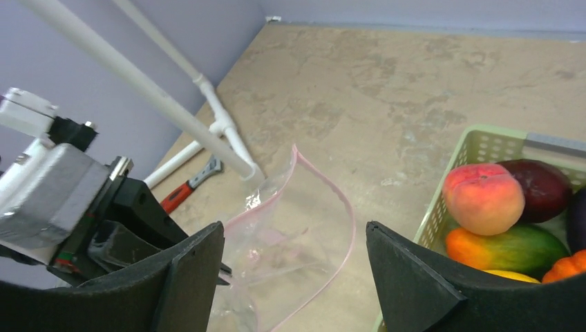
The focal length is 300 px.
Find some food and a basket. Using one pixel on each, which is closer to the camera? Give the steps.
Food: pixel (481, 189), depth ≈ 30.2 cm
Basket: pixel (489, 143), depth ≈ 38.0 cm
Depths: 30.2 < 38.0
Answer: food
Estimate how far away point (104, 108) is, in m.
0.639
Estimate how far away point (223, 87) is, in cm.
78.6
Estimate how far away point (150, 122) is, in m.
0.726
